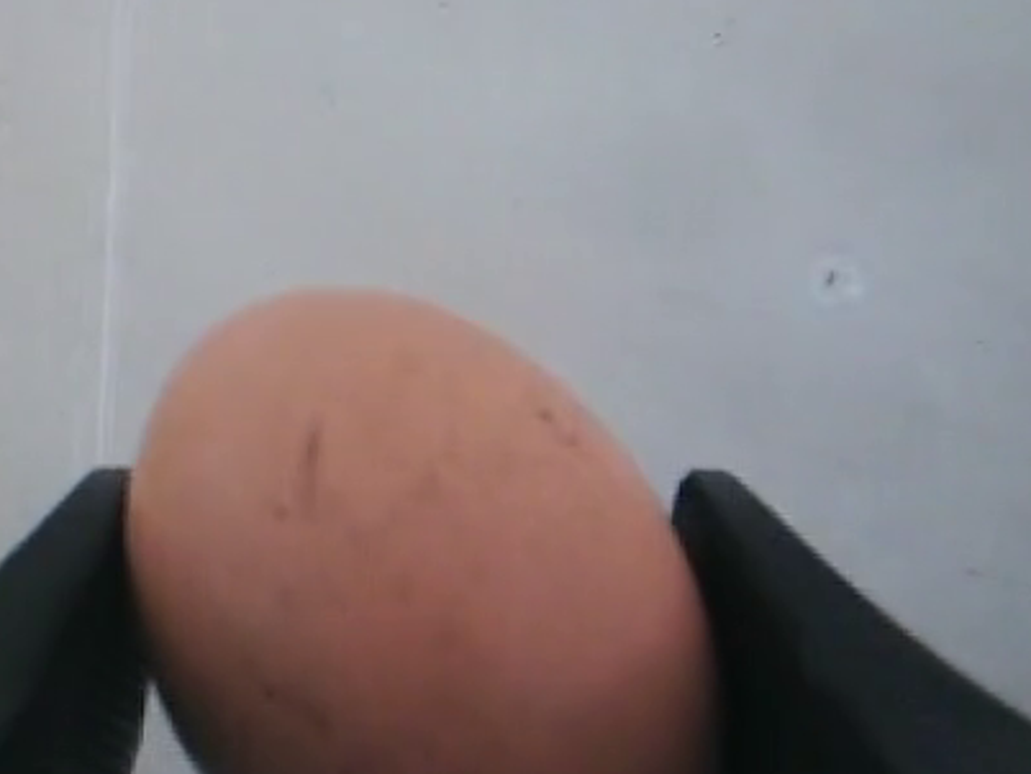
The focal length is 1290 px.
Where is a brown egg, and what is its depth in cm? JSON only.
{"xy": [419, 601], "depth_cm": 8.9}
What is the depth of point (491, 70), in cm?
20.1
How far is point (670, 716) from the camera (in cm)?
9.3
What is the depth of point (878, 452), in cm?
19.5
